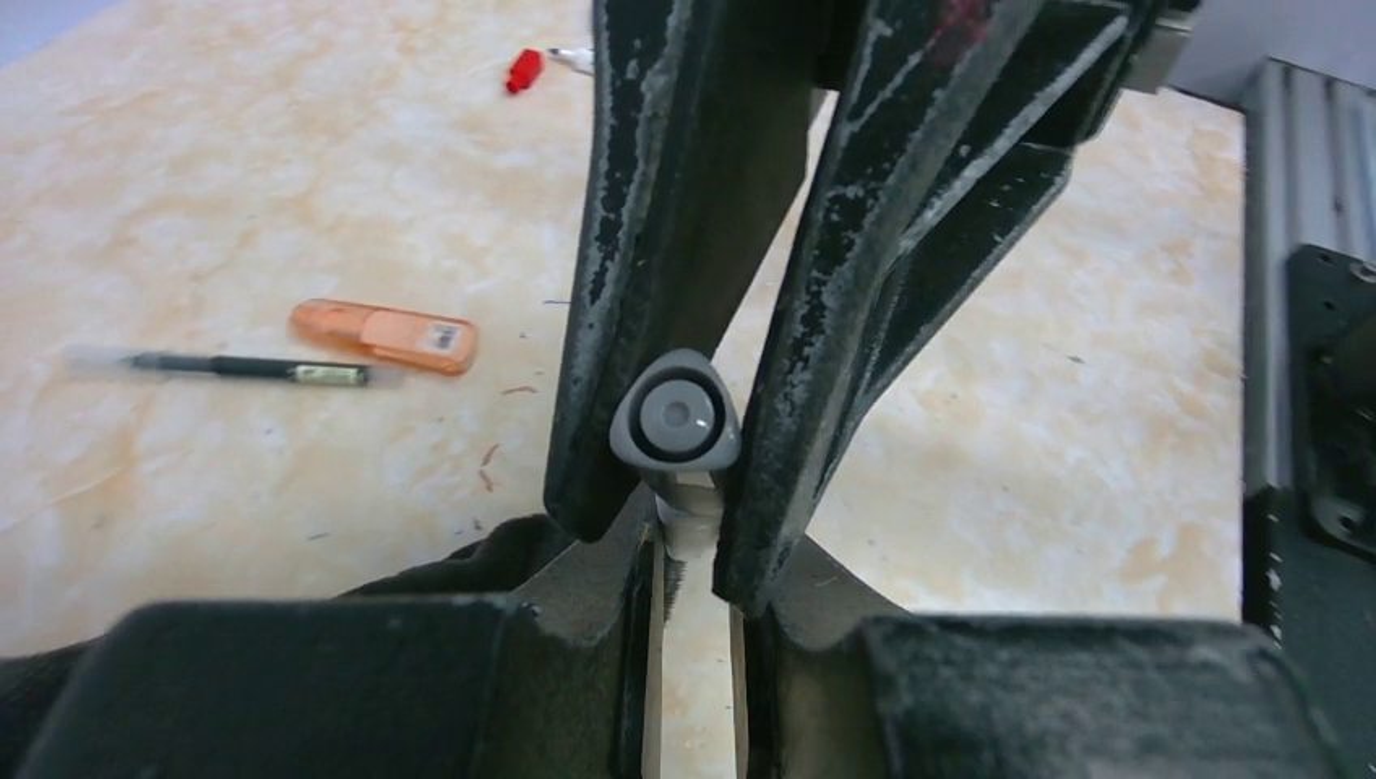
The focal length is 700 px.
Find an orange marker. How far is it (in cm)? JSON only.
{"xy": [427, 341], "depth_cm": 31.5}
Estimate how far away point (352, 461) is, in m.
0.295
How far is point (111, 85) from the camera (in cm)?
40.3
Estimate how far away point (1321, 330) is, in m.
0.374
